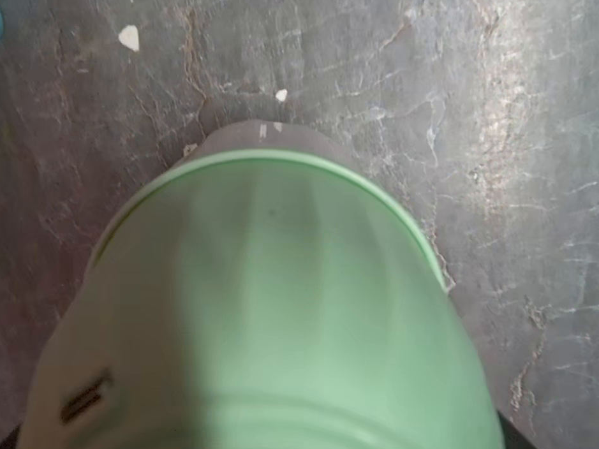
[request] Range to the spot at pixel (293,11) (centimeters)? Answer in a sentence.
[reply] Seen from the camera, the spot at pixel (293,11) lies at a depth of 15.4 centimeters.
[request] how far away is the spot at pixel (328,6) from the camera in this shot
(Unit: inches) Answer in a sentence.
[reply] The spot at pixel (328,6) is at a depth of 6.0 inches.
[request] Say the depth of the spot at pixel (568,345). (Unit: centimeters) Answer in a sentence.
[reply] The depth of the spot at pixel (568,345) is 20.6 centimeters.
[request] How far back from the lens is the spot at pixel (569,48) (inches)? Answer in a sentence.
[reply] The distance from the camera to the spot at pixel (569,48) is 6.3 inches.
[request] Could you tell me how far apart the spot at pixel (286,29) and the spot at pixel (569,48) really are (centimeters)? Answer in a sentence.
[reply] A straight line from the spot at pixel (286,29) to the spot at pixel (569,48) would be 10.2 centimeters long.
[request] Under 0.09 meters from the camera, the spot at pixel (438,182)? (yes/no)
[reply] No.
